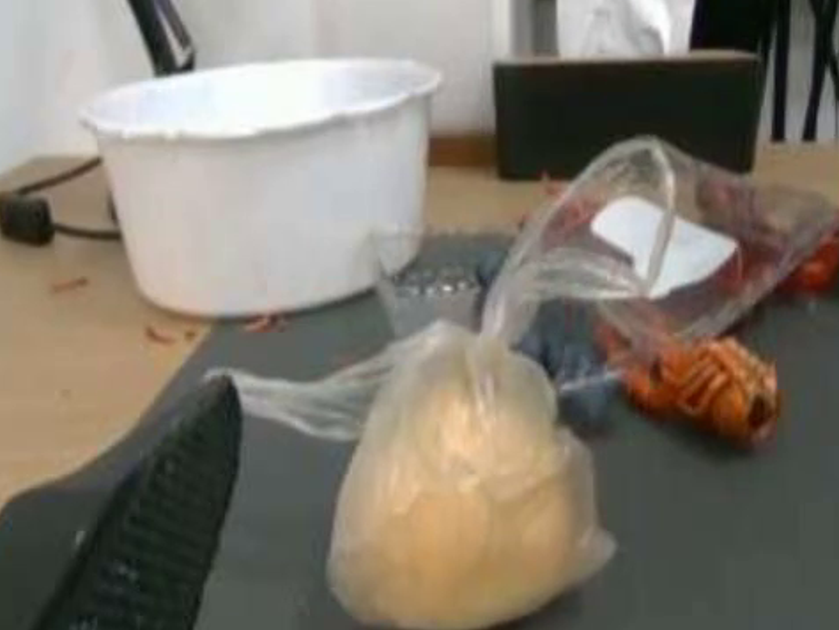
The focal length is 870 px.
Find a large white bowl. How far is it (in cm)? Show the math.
Pixel: (259, 177)
Edge pixels: (116, 203), (425, 170)
Apparent size = sqrt((425 - 116)^2 + (203 - 170)^2) = 311 px
Real size ≈ 18.4 cm
Distance = focal length * real size / apparent size = 870 * 18.4 / 311 = 51.5 cm
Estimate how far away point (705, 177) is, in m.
0.516
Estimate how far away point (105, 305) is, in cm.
55.2
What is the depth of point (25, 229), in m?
0.654
